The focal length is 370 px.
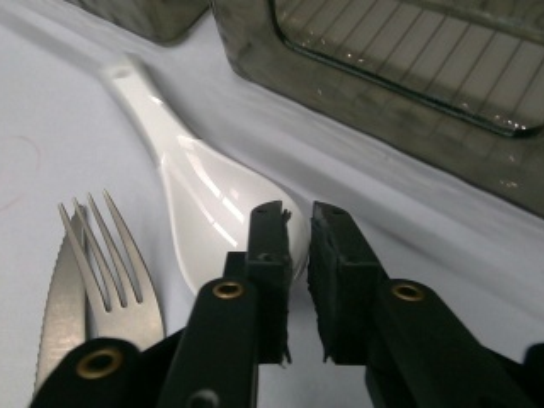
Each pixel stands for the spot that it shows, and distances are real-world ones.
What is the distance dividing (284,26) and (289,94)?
30mm

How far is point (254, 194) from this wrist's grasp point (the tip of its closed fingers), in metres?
0.015

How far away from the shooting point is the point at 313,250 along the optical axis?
0.093 meters

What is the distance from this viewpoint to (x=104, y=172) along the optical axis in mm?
151

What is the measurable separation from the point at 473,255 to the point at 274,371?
70 millimetres

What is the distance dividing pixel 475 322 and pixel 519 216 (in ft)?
0.122

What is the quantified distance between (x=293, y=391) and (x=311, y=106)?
0.101 meters

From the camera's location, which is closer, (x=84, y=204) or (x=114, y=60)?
(x=84, y=204)

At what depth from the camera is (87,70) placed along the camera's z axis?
0.177 m

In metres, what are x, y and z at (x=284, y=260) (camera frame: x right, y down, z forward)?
(0.002, 0.011, 0.069)

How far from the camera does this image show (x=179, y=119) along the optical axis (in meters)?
0.148

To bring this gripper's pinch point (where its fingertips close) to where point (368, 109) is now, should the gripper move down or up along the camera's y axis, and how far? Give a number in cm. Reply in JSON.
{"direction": "up", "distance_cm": 3.8}

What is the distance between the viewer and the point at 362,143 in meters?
0.138

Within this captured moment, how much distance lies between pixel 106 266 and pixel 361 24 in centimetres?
14.5

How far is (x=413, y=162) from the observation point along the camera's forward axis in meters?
0.131

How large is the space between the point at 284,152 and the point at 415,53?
2.71 inches

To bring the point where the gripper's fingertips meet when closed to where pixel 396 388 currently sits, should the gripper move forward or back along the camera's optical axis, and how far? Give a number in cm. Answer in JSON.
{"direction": "back", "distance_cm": 5.5}

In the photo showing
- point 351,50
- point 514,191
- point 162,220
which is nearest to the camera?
point 514,191

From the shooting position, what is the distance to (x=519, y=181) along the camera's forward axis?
0.361ft

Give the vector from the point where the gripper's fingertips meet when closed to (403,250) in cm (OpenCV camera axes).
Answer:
(3.7, 0.9, 0.7)

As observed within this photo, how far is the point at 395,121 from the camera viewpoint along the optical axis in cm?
12.3

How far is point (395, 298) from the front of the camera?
64mm

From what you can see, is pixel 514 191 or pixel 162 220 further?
pixel 162 220

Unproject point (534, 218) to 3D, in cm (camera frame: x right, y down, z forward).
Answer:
(8.2, 0.5, 11.8)

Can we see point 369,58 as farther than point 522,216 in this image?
Yes

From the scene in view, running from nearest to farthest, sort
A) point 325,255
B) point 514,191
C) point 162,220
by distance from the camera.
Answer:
1. point 325,255
2. point 514,191
3. point 162,220

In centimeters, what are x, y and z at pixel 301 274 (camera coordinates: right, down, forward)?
(0.8, 1.9, 10.2)
